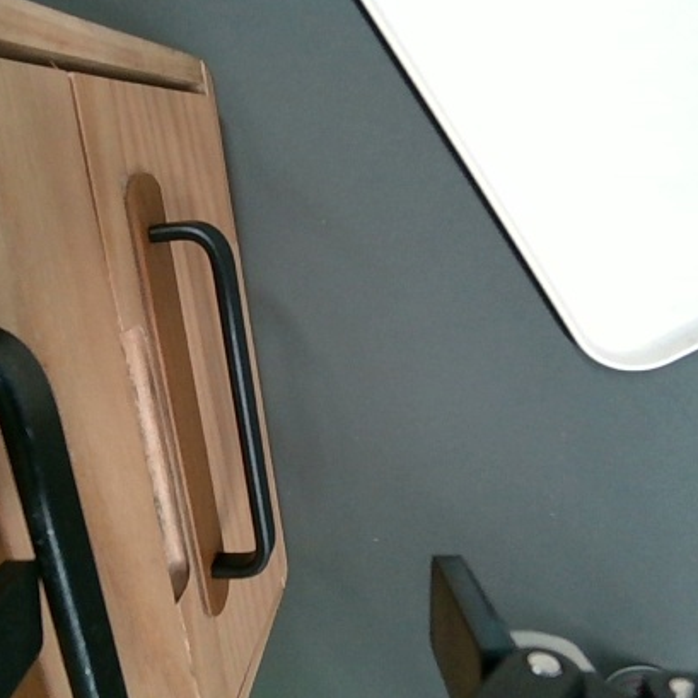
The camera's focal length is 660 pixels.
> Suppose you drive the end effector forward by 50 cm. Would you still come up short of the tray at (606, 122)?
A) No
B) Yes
A
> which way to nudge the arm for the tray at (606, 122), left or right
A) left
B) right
B
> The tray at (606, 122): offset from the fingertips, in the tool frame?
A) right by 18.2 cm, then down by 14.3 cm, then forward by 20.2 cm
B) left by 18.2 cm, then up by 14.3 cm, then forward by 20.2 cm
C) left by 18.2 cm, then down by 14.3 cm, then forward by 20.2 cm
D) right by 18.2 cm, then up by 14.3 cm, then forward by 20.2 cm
D
